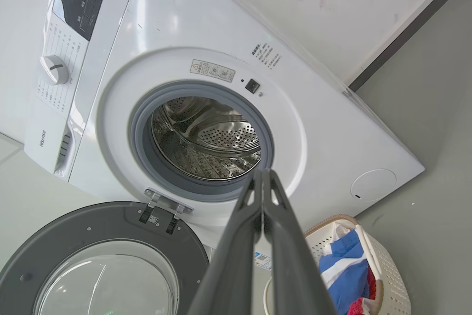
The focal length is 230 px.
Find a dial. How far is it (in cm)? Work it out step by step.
Location: (55, 71)
Endpoints: (52, 54), (57, 84)
Span in the image = sqrt((57 - 52)^2 + (84 - 54)^2) = 30 px
Physical span: about 5.4 cm
Depth = focal length * physical span / span in the image = 230 * 5.4 / 30 = 41.4 cm
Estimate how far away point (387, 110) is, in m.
0.808
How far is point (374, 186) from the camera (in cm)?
57.8
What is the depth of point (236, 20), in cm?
36.1
